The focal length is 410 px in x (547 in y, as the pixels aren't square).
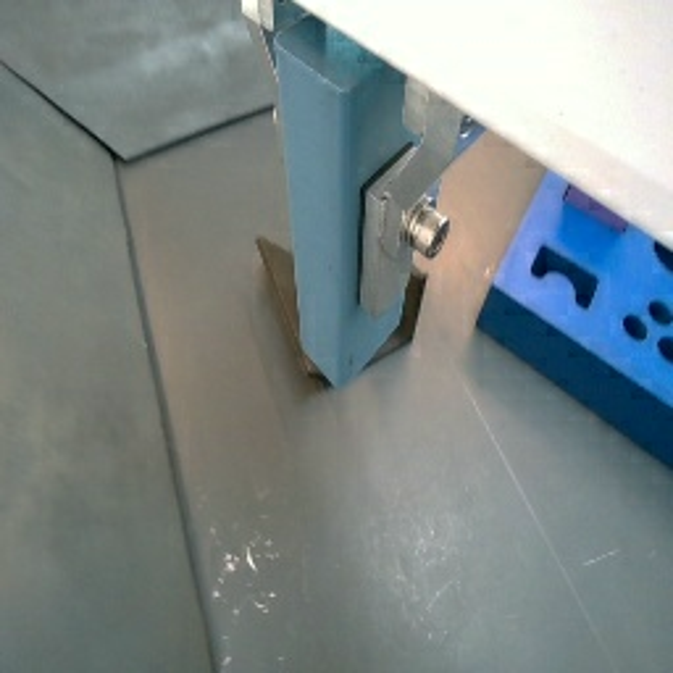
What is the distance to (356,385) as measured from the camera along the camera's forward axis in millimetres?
361

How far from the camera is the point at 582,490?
321mm

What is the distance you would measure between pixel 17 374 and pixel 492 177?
464 millimetres

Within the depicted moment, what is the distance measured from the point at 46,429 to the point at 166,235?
207 mm

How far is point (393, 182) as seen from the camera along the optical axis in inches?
4.35

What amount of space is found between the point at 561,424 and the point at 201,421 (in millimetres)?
305

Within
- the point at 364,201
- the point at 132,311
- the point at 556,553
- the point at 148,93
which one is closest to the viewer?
the point at 364,201

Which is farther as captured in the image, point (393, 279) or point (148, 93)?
point (148, 93)

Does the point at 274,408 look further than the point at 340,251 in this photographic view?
Yes

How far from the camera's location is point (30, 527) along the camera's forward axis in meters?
0.24

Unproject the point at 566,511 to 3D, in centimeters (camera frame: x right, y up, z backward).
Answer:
(18.4, -10.2, -31.4)

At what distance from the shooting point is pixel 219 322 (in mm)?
389

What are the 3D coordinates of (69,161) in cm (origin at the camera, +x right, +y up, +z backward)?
(-26.9, 13.6, -42.2)

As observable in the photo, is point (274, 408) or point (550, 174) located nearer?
point (274, 408)

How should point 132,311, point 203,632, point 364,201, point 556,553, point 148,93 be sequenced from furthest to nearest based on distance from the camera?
point 148,93 > point 132,311 > point 556,553 > point 203,632 > point 364,201

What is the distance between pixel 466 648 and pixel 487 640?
0.02m

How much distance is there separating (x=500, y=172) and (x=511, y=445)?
9.73 inches

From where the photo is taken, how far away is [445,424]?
0.34m

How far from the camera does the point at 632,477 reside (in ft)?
1.06

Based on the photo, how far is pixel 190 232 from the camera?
0.44m

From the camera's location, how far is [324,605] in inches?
11.50

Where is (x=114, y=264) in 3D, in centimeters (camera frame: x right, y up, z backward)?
(-20.8, 5.2, -39.5)

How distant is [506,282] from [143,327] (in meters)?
0.33
